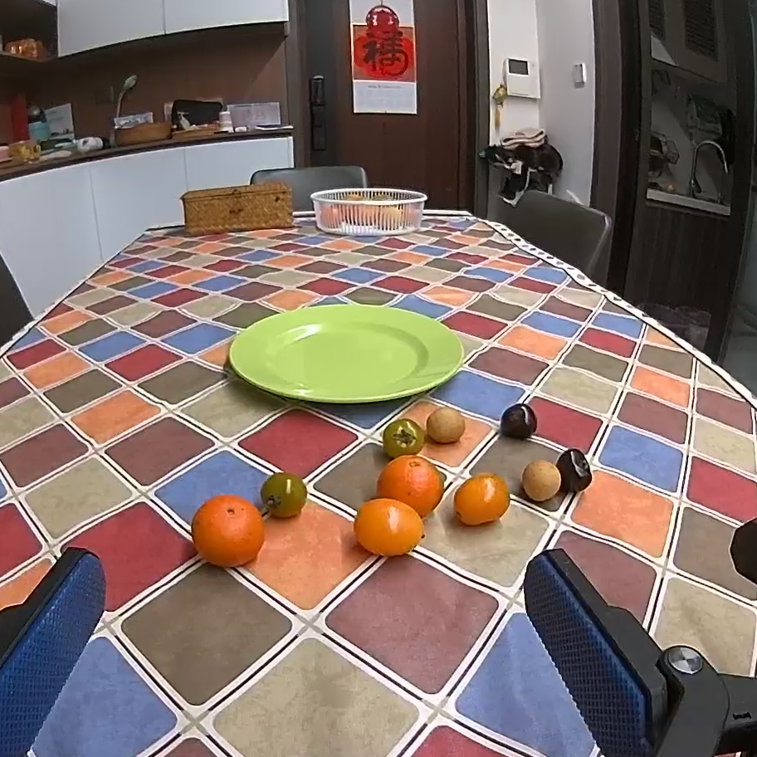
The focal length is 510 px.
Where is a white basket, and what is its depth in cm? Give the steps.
Location: (354, 212)
Edge pixels: (315, 211), (422, 211)
Size in the image = 422 - 315 = 107 px
Physical size ≈ 22.7 cm
Depth = focal length * physical size / size in the image = 510 * 22.7 / 107 = 108.2 cm
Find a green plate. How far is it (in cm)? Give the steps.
Location: (341, 354)
Edge pixels: (229, 354), (462, 354)
Size in the image = 462 - 229 = 233 px
Physical size ≈ 21.6 cm
Depth = focal length * physical size / size in the image = 510 * 21.6 / 233 = 47.3 cm
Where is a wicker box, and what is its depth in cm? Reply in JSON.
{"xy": [253, 204], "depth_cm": 109.1}
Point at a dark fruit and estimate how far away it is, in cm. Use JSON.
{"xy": [516, 422], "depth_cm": 35.9}
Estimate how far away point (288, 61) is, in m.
1.959
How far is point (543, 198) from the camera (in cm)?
95.4
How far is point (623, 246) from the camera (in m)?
1.821
